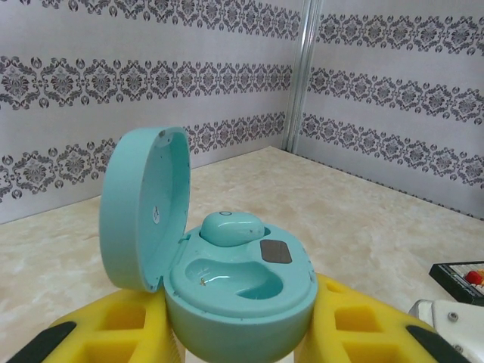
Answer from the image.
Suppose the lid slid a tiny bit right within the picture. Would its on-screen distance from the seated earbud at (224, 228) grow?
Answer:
No.
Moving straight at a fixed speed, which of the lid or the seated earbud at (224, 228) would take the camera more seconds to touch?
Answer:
The seated earbud.
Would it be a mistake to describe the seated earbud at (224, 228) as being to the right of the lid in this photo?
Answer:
No.
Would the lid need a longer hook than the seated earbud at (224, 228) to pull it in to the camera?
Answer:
No.
